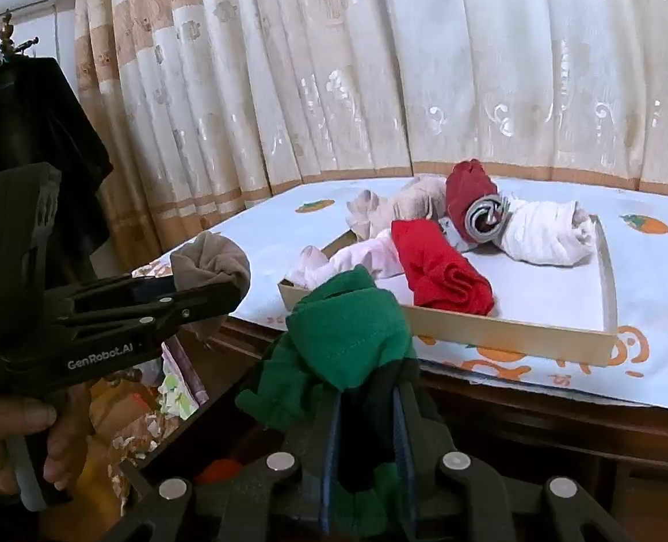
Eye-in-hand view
> Tell me how far into the scene point (631, 189) sits, measured from the camera. Answer in millimeters.
502 millimeters
> Guess how far the green rolled underwear at (351, 334) is from the lens. Answer in millimeters.
106 millimeters
> Which is further into the scene, point (544, 343) or point (537, 167)?
point (537, 167)
> What's the depth of point (306, 166) in this frame? Answer in millimeters.
963 millimeters
> Where along the depth axis is point (577, 91), counting from the camera? Answer in millimeters.
478 millimeters
> i need the depth for point (575, 130)
Answer in millimeters.
523 millimeters
> Estimate, in the real 3D scene, the distance from point (306, 166) to the green rolled underwear at (351, 334). Answer in millimeters.
916 millimeters
> Guess how far point (382, 191) is from the lens. Answer in millimeters.
725 millimeters
